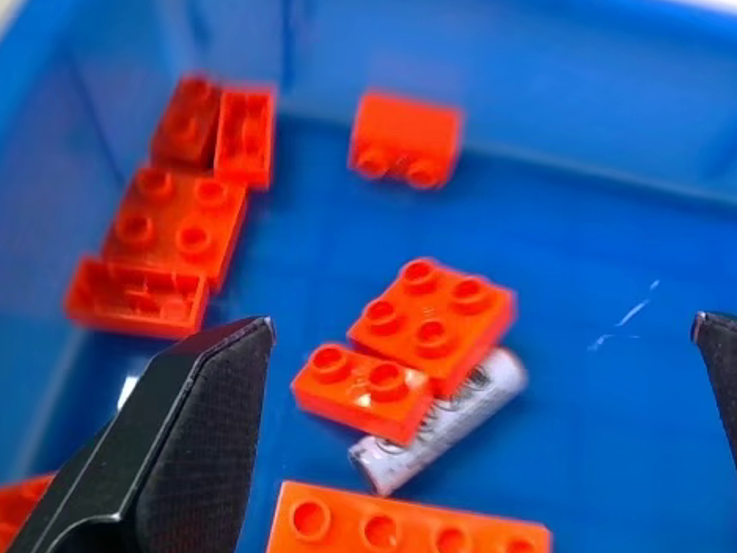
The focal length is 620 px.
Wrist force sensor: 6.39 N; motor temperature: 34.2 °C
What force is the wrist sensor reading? The wrist force sensor reads 6.39 N.
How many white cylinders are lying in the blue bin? There is one white cylinder in the bin.
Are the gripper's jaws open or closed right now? The jaws are open, with a wide gap between them.
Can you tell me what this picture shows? It shows a gripper's black jaws over a blue bin holding scattered orange-red toy bricks and a whitish cylinder that looks like a battery.
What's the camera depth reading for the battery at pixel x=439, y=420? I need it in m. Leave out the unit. 0.154
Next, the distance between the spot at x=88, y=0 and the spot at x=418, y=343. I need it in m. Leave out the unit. 0.113
